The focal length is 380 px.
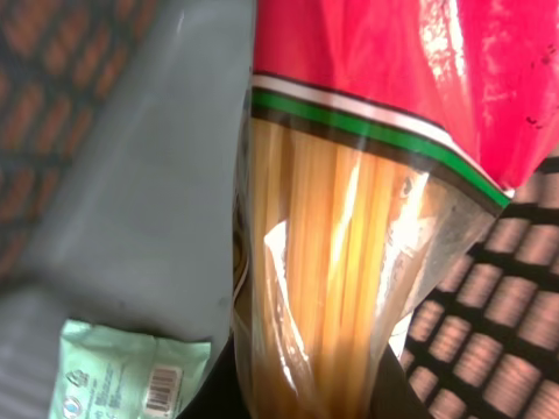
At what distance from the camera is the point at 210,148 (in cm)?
23.3

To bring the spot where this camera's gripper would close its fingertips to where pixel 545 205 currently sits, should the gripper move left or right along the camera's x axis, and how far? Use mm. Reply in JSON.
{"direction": "right", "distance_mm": 125}

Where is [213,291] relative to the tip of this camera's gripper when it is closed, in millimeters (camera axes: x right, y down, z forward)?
(-45, 18, 149)

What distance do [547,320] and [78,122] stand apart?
253mm

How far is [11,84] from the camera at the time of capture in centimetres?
18.6

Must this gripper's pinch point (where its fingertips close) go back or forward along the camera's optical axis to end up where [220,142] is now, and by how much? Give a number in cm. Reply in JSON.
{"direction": "forward", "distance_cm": 13.9}

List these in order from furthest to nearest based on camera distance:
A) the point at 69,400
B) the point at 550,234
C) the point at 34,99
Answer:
the point at 69,400
the point at 34,99
the point at 550,234

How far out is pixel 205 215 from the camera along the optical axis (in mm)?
238

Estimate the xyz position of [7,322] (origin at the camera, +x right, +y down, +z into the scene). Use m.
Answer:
(-0.161, 0.067, 0.229)

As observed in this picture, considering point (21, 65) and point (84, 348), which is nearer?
point (21, 65)

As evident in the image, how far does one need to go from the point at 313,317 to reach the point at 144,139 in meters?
0.196

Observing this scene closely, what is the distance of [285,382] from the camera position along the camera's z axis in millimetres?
59

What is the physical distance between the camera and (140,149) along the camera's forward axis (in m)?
0.228

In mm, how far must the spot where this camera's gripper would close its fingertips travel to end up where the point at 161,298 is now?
165

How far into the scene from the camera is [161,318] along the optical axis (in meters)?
0.241

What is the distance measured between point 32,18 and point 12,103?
0.046 metres

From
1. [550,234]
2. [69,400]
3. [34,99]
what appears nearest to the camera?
[550,234]

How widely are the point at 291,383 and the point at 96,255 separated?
0.205 m

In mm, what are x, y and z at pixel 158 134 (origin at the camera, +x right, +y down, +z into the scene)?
(-71, -45, 228)

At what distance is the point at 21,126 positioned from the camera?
0.674 ft

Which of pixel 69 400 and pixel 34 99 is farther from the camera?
pixel 69 400

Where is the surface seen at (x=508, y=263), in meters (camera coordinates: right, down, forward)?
(0.111, 0.026, 0.177)

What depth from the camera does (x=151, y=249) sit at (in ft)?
0.773

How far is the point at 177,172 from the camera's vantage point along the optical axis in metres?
0.232
